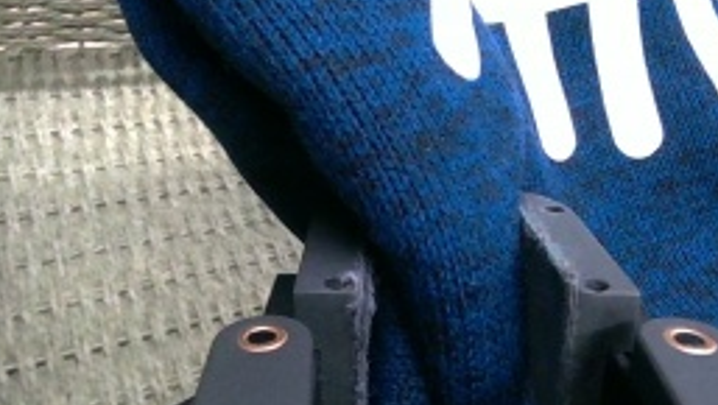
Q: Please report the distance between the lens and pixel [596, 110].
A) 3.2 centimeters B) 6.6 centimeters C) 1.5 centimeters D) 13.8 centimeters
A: D)
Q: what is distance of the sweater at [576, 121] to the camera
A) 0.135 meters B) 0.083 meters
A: A)
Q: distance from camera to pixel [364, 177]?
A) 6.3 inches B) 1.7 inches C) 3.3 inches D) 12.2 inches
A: C)
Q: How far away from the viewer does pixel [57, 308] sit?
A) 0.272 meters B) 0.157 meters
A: A)
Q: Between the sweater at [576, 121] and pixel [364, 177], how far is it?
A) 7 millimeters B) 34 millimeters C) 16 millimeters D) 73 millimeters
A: D)
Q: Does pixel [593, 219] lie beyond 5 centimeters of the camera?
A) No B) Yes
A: B)
